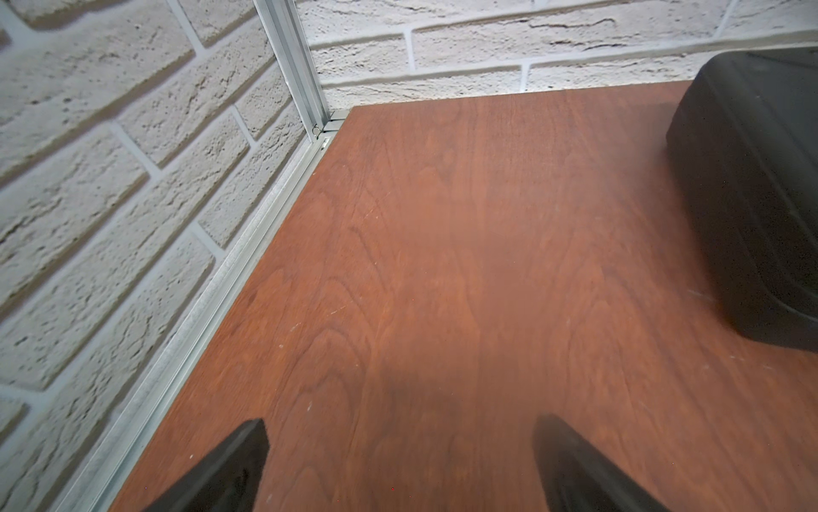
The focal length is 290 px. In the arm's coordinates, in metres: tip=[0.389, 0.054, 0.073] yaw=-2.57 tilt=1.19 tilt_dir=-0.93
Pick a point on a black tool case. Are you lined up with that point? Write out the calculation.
Black tool case: pixel (742, 134)
Where the gripper would land if lowered vertically: (425, 460)
Gap right in the picture ≈ 0.196 m
Gap up in the picture ≈ 0.134 m
Picture right, in the arm's axes = (cos(yaw), sin(yaw)) = (cos(-2.57), sin(-2.57)) = (-0.841, -0.541)
Picture up, in the arm's axes = (-sin(yaw), cos(yaw)) = (0.541, -0.841)
Move = gap right × picture right + gap up × picture up = 0.196 × (-0.841, -0.541) + 0.134 × (0.541, -0.841) = (-0.092, -0.219) m
Goal = tip + move = (0.389, 0.054) + (-0.092, -0.219) = (0.297, -0.165) m
Length of the move = √((-0.092)² + (-0.219)²) = 0.238 m
Lined up (within 0.02 m)? 0.238 ≥ 0.02, so no
